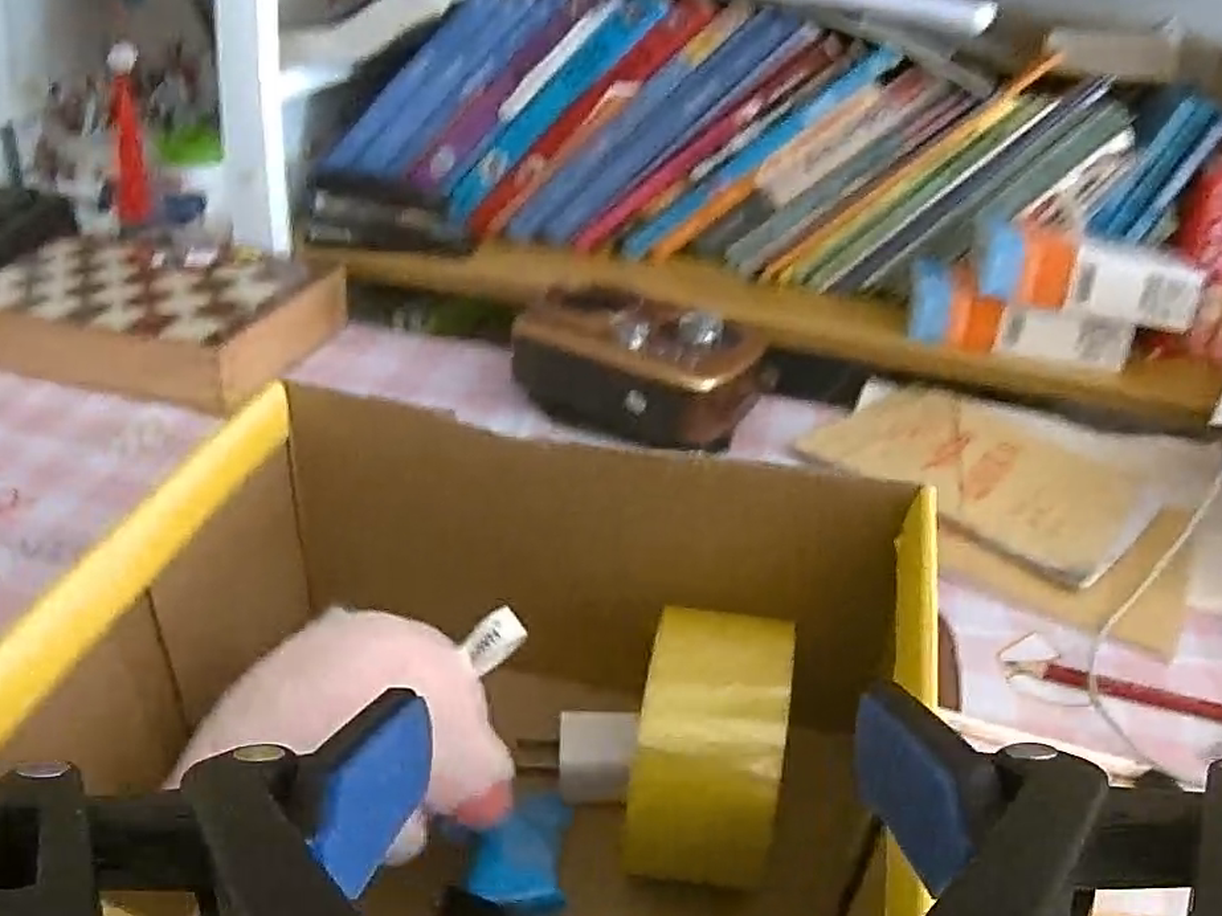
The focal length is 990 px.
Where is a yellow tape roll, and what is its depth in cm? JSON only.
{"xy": [712, 726], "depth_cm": 27.7}
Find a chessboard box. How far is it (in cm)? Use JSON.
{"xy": [220, 373], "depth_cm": 53.9}
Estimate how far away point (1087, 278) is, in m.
0.56
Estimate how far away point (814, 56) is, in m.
0.60
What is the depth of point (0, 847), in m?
0.07
